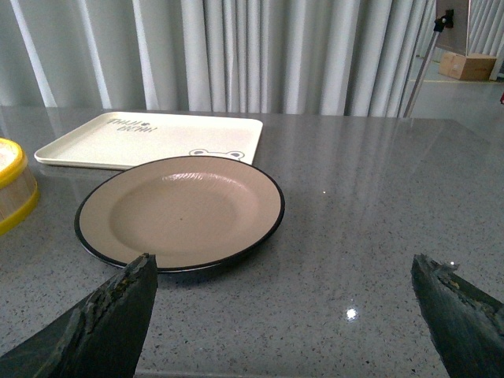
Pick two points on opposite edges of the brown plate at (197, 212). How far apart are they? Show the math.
True size ≈ 21.5 cm
Edges: (76, 214), (283, 214)
Apparent size = 283 - 76 = 207 px
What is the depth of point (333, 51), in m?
0.73
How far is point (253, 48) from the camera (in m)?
0.72
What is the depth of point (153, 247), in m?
0.33
